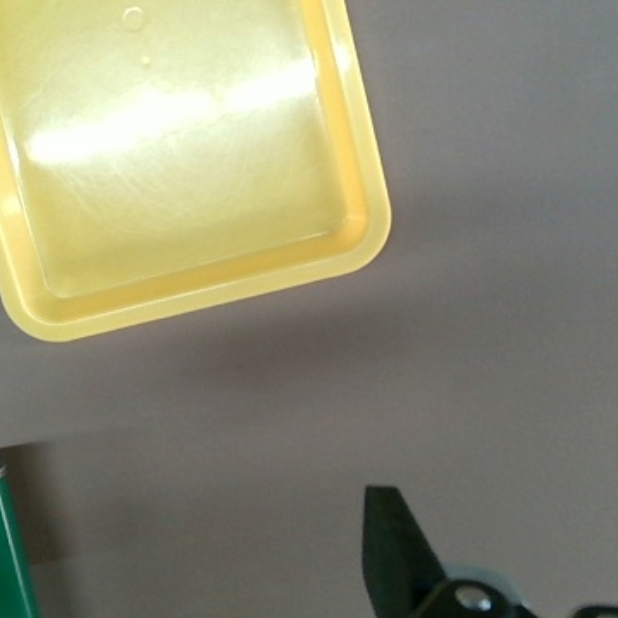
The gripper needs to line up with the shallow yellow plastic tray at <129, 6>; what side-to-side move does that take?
Left by 4.6 centimetres

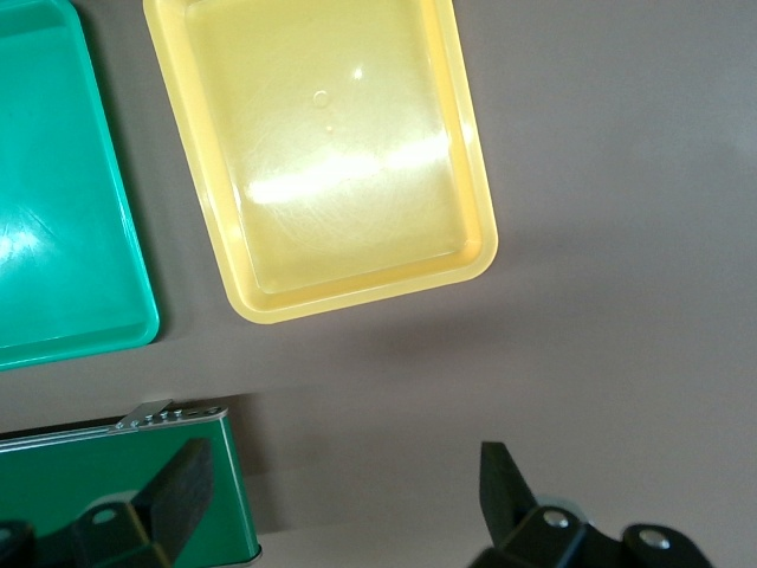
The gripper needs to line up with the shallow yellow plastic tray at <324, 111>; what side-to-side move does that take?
Left by 4.1 centimetres

